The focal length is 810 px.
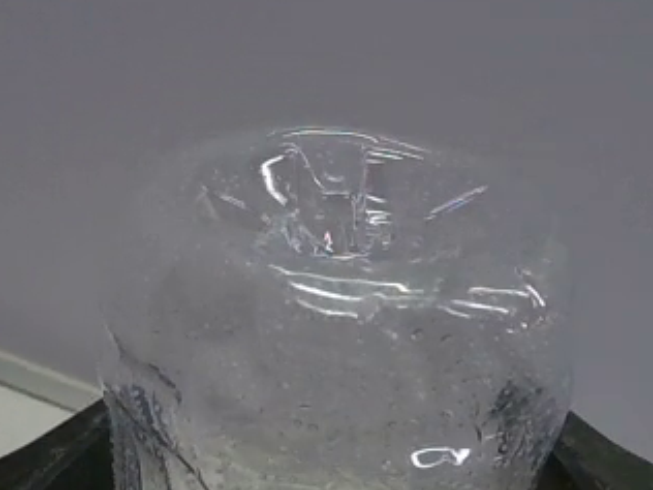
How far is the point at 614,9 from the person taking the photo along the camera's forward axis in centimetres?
46.7

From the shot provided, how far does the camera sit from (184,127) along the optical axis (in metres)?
0.564

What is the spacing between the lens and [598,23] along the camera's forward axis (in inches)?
18.62

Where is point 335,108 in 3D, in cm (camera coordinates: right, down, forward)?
(0.7, -8.8, 53.5)

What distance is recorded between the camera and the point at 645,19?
1.531 ft

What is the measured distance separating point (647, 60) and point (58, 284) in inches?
18.31

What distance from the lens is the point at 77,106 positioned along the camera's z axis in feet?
1.875

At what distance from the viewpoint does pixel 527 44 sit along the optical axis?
48.8cm

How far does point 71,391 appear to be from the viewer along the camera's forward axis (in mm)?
714

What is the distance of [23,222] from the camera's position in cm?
63.2

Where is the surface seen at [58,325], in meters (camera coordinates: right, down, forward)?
(-0.223, 0.068, 0.682)

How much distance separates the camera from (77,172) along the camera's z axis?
23.63 inches

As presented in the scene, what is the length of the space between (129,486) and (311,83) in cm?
42.6

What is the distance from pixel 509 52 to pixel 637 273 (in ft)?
0.603

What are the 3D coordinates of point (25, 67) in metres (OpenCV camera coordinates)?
(-0.202, -0.118, 0.563)

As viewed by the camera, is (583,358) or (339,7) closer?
(339,7)

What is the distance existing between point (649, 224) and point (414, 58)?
193mm

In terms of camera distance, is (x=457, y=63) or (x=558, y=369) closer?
(x=457, y=63)

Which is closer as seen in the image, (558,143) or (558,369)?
(558,143)

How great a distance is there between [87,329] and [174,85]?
0.240 m

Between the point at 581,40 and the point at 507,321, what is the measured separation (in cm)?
22.5
